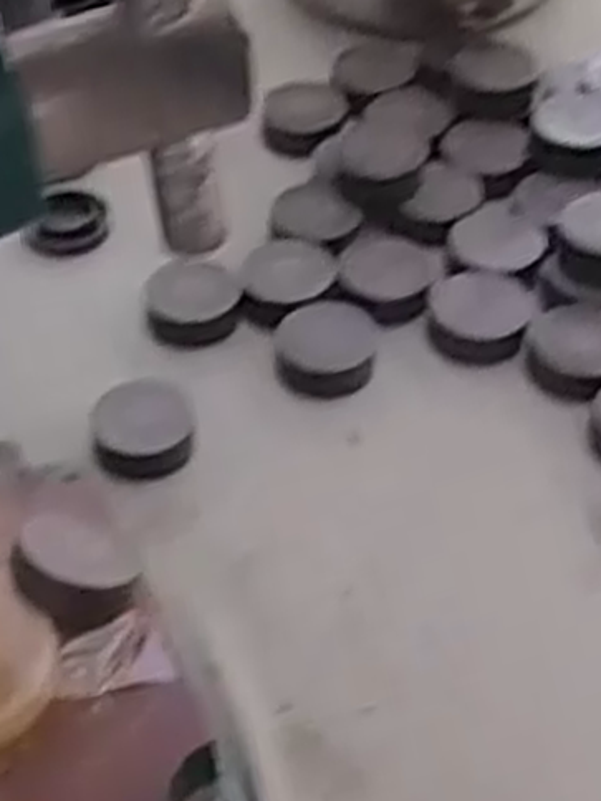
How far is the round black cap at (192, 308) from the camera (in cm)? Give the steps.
Opposite edges: (143, 303), (241, 303)
Real size ~ 3.4 cm
Size in the image = 241 - 143 = 98 px
Focal length ~ 1310 px
Depth = focal length * real size / size in the image = 1310 * 3.4 / 98 = 45.4 cm
